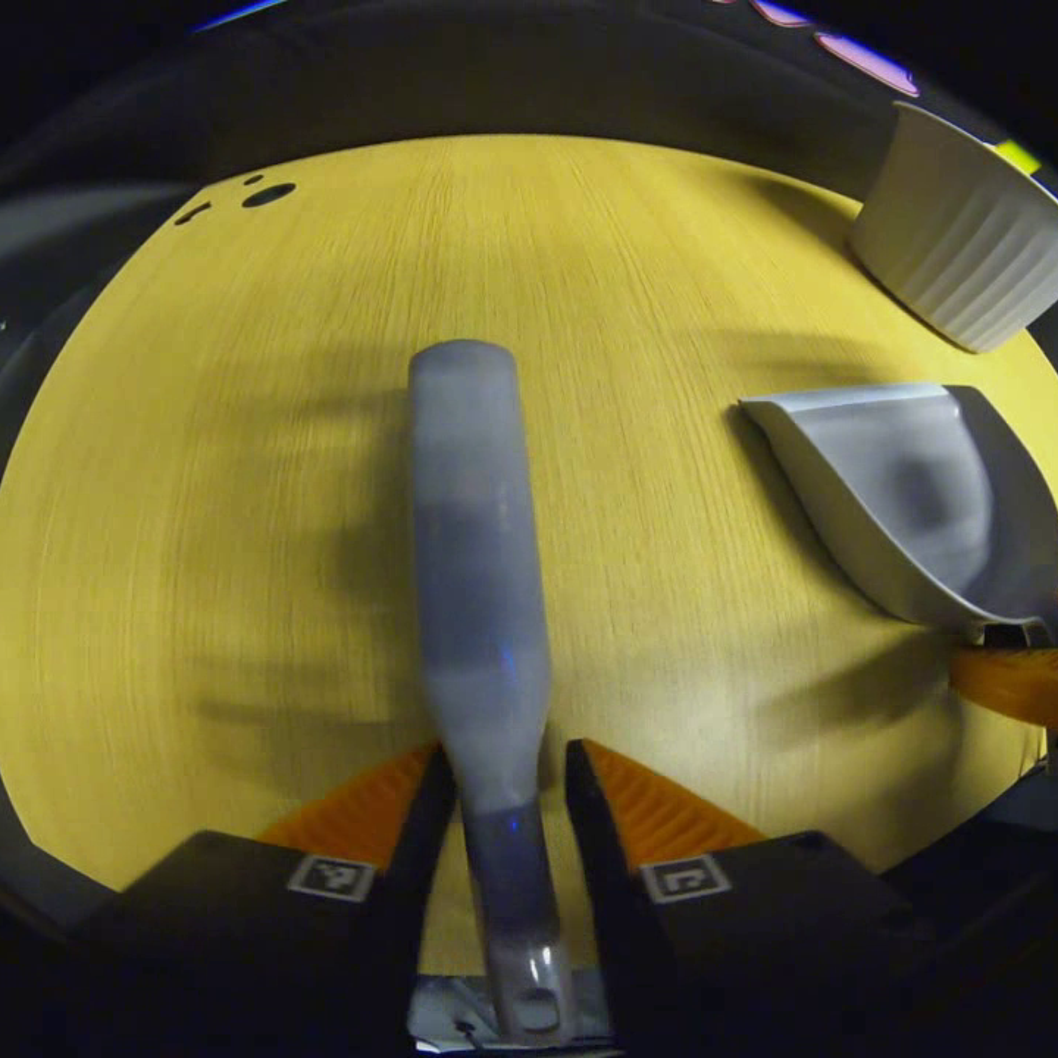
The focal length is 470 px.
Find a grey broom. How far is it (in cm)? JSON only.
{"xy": [476, 559], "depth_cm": 11.9}
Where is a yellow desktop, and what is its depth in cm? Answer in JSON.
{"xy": [234, 515], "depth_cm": 17.8}
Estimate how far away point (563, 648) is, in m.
0.168
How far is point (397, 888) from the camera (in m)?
0.064
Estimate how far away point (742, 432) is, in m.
0.196
